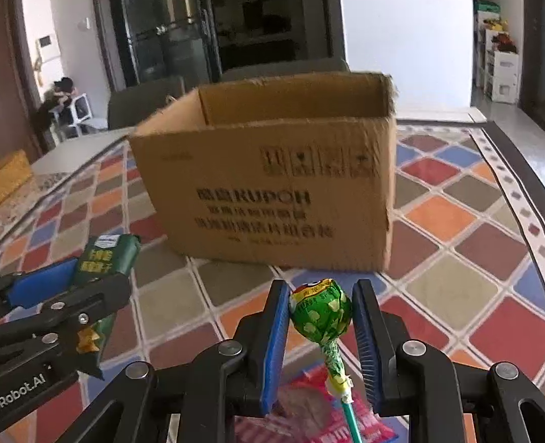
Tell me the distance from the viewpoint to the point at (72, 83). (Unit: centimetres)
181.8 cm

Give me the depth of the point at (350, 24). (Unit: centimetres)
114.5 cm

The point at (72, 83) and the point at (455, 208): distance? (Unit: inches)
97.8 in

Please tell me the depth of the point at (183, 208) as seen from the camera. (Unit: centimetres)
29.0 cm

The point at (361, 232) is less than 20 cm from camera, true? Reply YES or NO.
NO

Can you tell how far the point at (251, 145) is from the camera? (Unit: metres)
0.221 m

